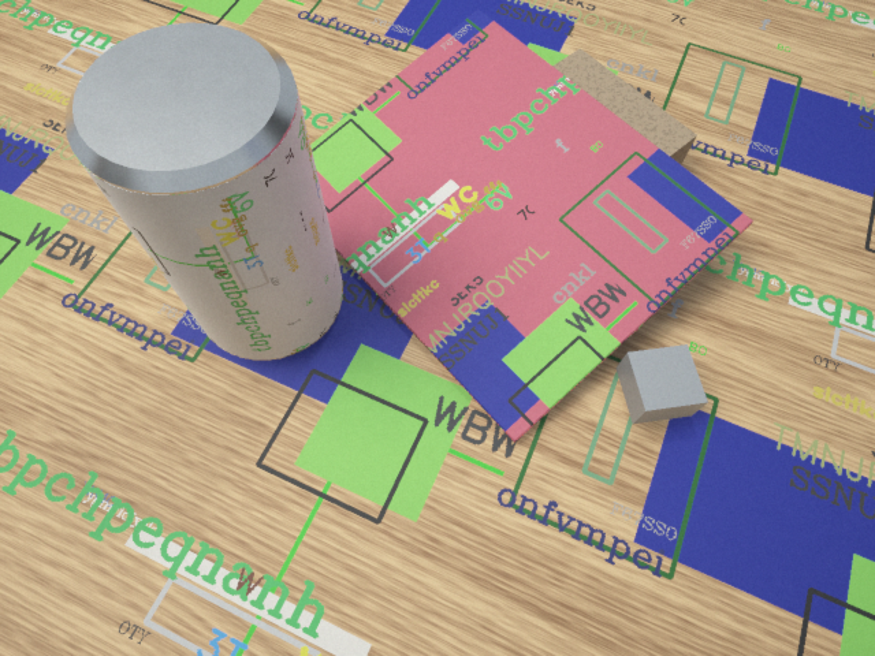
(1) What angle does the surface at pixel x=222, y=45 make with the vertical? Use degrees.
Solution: 90
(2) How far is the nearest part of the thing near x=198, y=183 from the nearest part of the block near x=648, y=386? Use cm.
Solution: 12.6
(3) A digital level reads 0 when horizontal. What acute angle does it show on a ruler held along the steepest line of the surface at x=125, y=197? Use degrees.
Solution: 90
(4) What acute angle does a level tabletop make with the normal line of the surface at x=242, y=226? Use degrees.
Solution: 0
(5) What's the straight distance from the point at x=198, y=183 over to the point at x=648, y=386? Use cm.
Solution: 18.4
